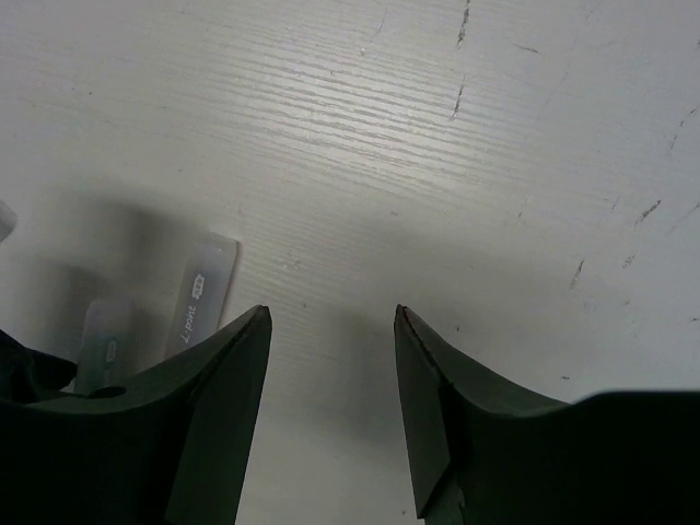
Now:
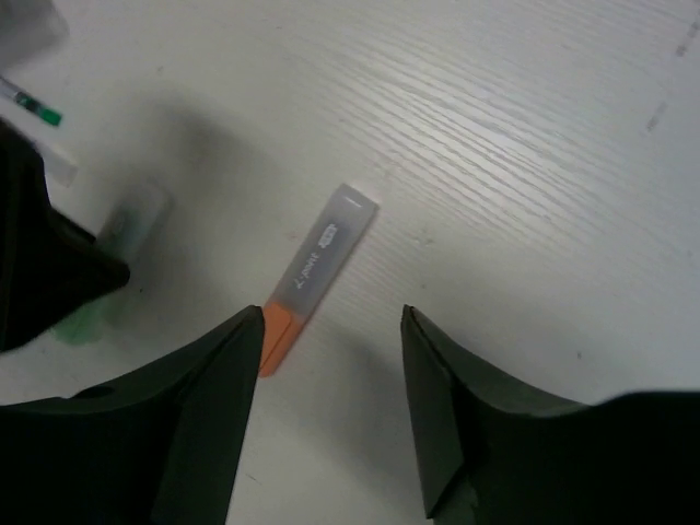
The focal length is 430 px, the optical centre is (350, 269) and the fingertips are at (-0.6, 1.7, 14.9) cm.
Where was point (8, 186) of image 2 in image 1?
out of view
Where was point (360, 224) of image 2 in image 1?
[228, 264]
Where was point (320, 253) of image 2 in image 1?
[196, 305]
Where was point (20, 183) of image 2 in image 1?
out of view
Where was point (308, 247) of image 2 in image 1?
[184, 301]
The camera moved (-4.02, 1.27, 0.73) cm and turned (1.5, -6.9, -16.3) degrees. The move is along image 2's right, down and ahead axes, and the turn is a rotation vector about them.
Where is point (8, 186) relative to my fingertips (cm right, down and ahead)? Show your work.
Same point in image 1: out of view, so can't triangulate
Estimated depth ≈ 14.8 cm
Right of the camera ≈ -12.0 cm
Down from the camera ≈ -2.9 cm
Offset = (right, down, depth) - fingertips = (-12.0, -2.9, 14.8) - (-0.6, 1.7, 14.9) = (-11.4, -4.6, -0.1) cm
Would closing now pinch that exact spot? no
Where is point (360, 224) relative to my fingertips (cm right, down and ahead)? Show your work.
Same point in image 1: (228, 264)
Lens distortion: small
With the camera's turn undone = (228, 264) rotated by (-1.5, 6.9, 16.3) degrees = (286, 249)
Shift in x = 286 - 360 = -74 px
Pixels from centre = 286 - 350 = -64 px
Depth = (focal length * move right - pixels from centre * move ahead) / shift = (430 * (-4.02) - (-64) * 0.73) / (-74) = (-1728.6 - (-46.72)) / (-74) = -1681.88 / (-74) = 22.7 cm
Right of the camera = (x - centre x) * depth / focal length = (360 - 350) * 22.7 / 430 = 0.5 cm
Down from the camera = (y - centre y) * depth / focal length = (224 - 269) * 22.7 / 430 = -2.4 cm
Offset = (right, down, depth) - fingertips = (0.5, -2.4, 22.7) - (-0.6, 1.7, 14.9) = (1.1, -4.1, 7.8) cm
Would closing now pinch that exact spot? no
